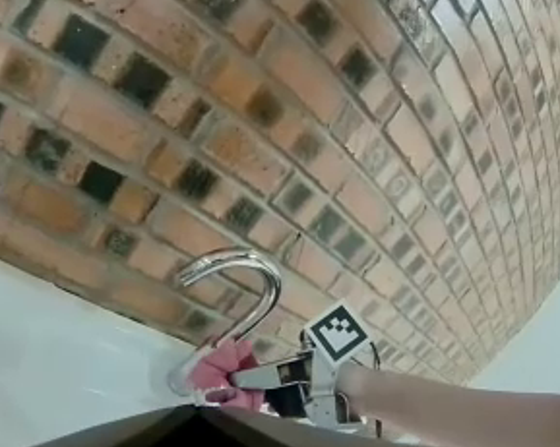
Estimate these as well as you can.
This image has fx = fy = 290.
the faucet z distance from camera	0.357 m
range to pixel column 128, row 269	0.355 m
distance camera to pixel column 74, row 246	0.310 m
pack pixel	Not visible
